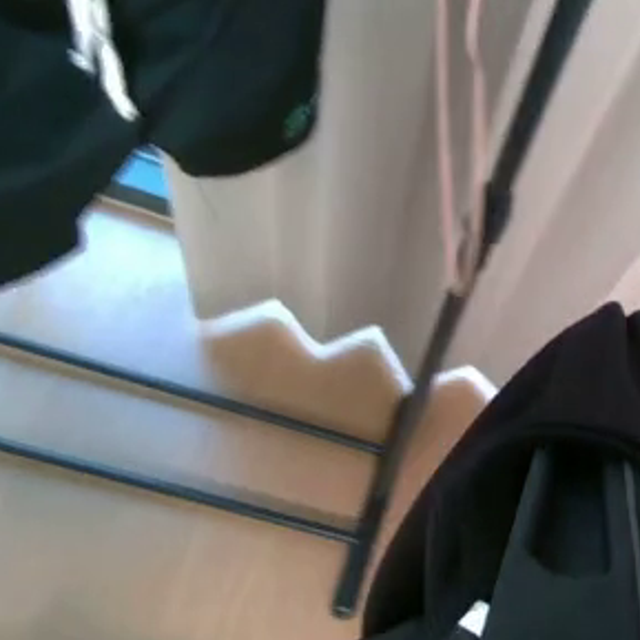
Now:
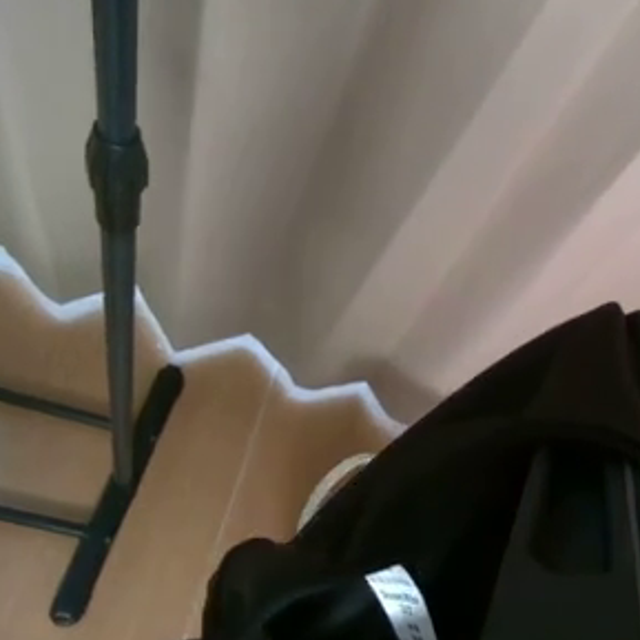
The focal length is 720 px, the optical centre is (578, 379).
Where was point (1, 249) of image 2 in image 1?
[277, 301]
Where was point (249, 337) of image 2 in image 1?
[469, 368]
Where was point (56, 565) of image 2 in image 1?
[333, 567]
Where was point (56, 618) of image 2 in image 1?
[337, 612]
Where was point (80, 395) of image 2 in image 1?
[340, 421]
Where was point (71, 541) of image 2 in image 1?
[343, 546]
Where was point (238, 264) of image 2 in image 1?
[476, 301]
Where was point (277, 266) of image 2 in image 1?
[508, 301]
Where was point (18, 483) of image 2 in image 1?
[300, 497]
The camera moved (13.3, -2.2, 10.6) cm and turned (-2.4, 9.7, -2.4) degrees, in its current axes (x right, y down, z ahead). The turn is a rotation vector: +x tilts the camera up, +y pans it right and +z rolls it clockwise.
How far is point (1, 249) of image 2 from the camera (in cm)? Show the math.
Same point in image 1: (277, 301)
Lens distortion: too large to triangulate
Depth by eye ≈ 114.1 cm
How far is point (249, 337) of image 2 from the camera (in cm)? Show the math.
Same point in image 1: (469, 368)
Lens distortion: small
Without the rotation = (469, 368) rotated by (2.4, -9.7, 2.4) degrees = (341, 329)
Disparity in x = 341 - 249 = 92 px
Pixels from centre = 341 - 578 = -237 px
Depth = (focal length × move right - pixels from centre × move ahead) / disparity = (720 × 13.3 - (-237) × 10.6) / 92 = (9576 - (-2512.2)) / 92 = 12088.2 / 92 = 131.4 cm
